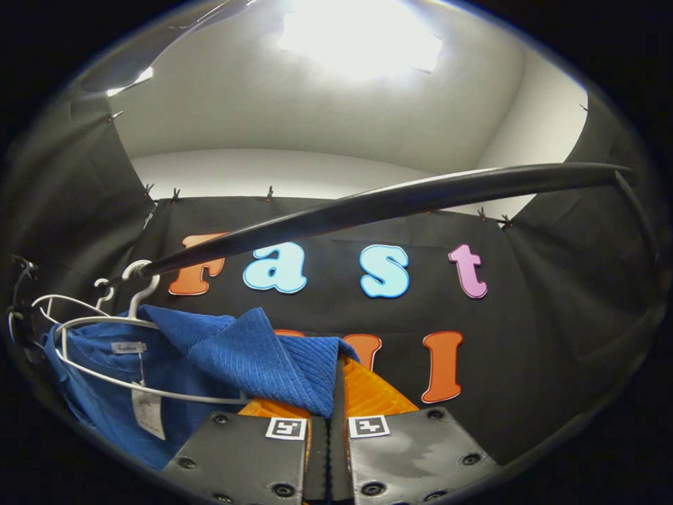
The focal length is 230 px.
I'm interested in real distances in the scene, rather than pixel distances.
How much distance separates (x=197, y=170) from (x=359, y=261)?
2.302 meters

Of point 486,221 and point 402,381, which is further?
point 486,221

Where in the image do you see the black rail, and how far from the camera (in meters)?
(377, 203), 0.123 meters

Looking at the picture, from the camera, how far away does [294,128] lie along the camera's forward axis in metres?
2.022

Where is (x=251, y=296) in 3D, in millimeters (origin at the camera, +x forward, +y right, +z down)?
(666, -270, 158)

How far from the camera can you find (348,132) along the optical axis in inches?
79.73

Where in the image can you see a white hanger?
(110, 321)

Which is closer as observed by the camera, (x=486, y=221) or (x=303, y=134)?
(x=486, y=221)

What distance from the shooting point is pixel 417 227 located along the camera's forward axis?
868 mm

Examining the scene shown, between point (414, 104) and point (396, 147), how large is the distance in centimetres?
62.0

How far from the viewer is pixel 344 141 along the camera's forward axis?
6.997 ft

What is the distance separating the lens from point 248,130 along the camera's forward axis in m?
2.016

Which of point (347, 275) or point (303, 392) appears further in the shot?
point (347, 275)

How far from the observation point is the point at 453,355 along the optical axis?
56.2 centimetres

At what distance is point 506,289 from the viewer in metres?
0.678

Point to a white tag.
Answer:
(147,414)

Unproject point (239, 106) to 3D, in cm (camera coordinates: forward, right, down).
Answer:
(171.2, -97.5, -174.0)

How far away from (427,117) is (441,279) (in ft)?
6.503

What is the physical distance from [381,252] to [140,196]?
127.1cm

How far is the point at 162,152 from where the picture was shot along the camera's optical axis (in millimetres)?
2149
